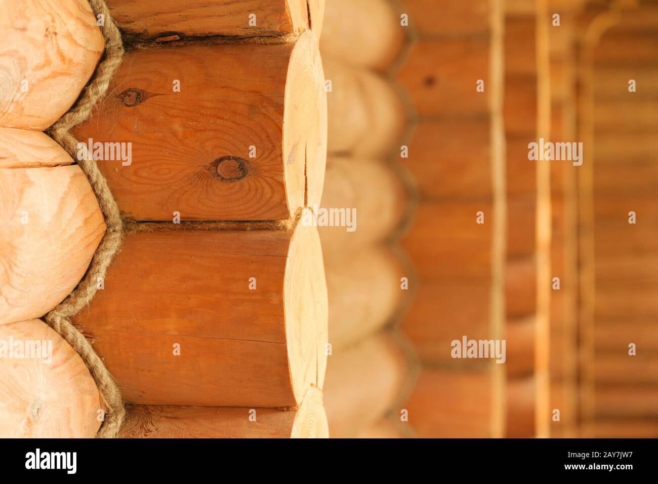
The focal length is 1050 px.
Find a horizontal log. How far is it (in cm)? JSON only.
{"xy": [212, 318], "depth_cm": 116.5}
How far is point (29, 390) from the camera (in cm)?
108.9
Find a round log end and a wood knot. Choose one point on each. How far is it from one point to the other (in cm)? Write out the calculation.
Round log end: at (306, 310), depth ≈ 123.8 cm
Wood knot: at (230, 169), depth ≈ 115.8 cm
Gap across the image ≈ 18.2 cm
Depth gap = 123.8 − 115.8 = 8.0 cm
Straight-line distance = √(gap across the image² + depth gap²) = √(18.2² + 8.0²) = 19.9 cm
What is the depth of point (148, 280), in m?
1.175
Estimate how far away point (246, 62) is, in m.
1.162
